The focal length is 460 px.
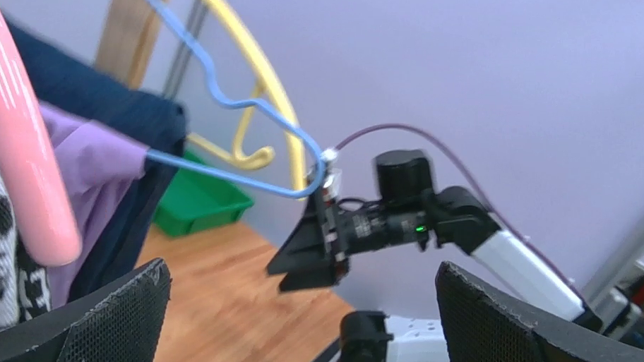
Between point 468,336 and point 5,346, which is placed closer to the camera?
point 5,346

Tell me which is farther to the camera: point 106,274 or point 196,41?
point 196,41

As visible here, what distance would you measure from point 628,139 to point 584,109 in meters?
0.08

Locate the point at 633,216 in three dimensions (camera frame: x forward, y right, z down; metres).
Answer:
(0.778, 0.521, 0.061)

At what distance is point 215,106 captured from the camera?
1.15 meters

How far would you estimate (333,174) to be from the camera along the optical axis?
0.64 meters

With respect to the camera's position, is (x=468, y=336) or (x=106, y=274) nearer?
(x=468, y=336)

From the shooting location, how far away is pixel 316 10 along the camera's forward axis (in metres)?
0.98

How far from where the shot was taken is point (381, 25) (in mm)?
922

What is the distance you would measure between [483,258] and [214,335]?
0.42 metres

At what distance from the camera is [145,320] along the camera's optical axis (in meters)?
0.12

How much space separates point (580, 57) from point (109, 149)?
2.554 ft

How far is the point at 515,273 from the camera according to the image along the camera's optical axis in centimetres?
58.9

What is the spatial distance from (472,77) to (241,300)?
58.8 centimetres

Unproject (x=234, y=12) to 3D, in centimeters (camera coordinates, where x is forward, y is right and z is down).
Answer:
(107.0, -20.4, -38.9)

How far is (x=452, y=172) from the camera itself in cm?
89.6

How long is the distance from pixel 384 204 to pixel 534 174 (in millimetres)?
395

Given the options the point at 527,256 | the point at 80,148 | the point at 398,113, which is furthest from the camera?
the point at 398,113

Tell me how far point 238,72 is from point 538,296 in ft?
2.67

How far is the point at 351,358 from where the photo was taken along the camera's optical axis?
2.090 feet

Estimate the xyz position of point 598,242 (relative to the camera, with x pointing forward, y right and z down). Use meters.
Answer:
(0.804, 0.479, 0.107)

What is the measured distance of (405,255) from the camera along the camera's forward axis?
0.95m

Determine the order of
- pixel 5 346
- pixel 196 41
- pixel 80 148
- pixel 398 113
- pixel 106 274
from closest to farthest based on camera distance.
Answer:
pixel 5 346, pixel 80 148, pixel 106 274, pixel 398 113, pixel 196 41
